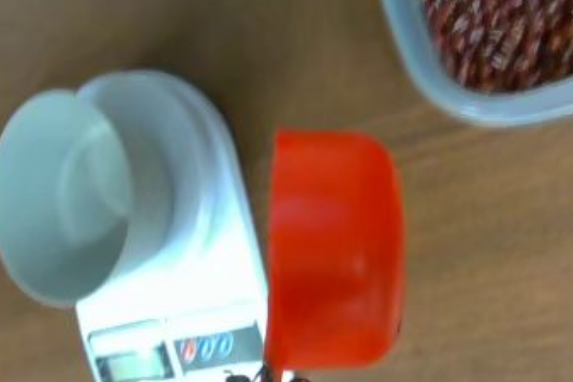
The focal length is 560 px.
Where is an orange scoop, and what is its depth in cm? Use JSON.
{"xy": [335, 214], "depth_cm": 9.5}
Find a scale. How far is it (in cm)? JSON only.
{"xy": [171, 319], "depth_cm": 35.3}
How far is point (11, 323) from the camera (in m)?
0.466
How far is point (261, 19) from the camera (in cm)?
34.4
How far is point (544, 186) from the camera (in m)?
0.268
